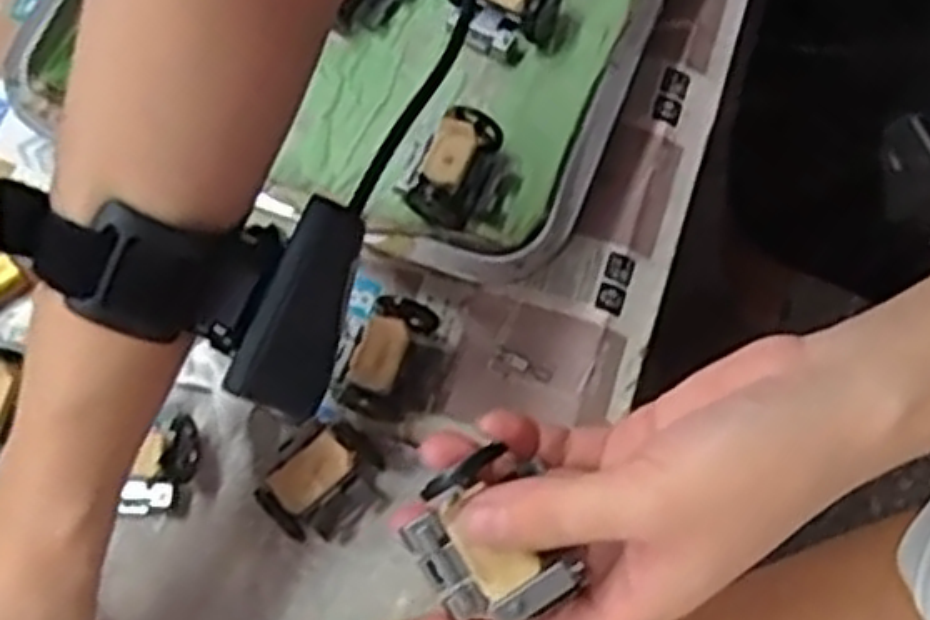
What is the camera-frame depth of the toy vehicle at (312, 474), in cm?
42.5
